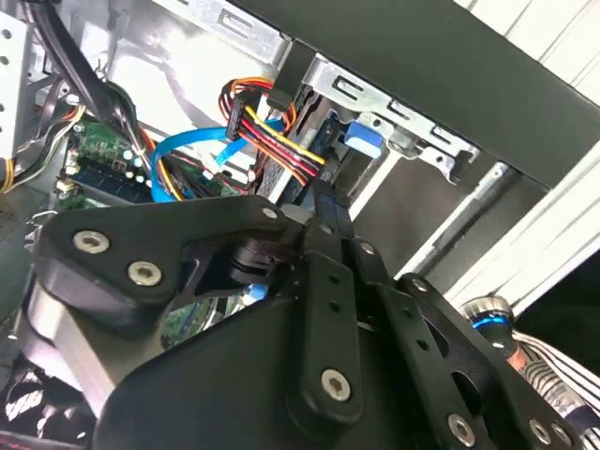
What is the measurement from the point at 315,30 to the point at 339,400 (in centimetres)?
11.7

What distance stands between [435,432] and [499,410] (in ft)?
0.104

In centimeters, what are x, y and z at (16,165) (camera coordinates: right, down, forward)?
(-24.3, -5.0, 31.7)

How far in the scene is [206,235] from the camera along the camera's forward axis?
0.090 m

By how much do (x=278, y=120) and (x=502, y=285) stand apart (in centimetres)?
36.2

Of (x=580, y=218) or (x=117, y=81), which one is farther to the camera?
(x=580, y=218)

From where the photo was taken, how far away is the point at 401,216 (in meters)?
0.258

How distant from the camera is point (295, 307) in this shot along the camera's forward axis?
0.275 feet

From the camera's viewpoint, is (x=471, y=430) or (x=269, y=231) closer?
(x=471, y=430)

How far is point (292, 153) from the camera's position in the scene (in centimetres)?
17.3

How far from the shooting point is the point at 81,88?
0.603 ft

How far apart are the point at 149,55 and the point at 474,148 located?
9.96 inches

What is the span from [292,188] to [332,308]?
11.4 cm

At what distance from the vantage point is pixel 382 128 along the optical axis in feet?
0.536

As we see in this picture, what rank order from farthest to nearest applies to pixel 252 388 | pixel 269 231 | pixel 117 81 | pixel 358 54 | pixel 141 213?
pixel 117 81
pixel 358 54
pixel 269 231
pixel 141 213
pixel 252 388

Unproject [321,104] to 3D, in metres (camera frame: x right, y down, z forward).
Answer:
(0.011, -0.057, 0.178)

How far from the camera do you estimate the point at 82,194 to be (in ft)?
1.089

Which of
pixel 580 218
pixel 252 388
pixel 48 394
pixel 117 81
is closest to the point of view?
pixel 252 388

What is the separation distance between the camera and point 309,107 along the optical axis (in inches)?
8.17

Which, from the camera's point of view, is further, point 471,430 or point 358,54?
point 358,54

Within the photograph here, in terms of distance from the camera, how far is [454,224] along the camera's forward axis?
7.12 inches

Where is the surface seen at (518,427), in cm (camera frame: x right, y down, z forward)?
(4.6, 4.3, 7.7)

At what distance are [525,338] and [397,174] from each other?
36.9 centimetres
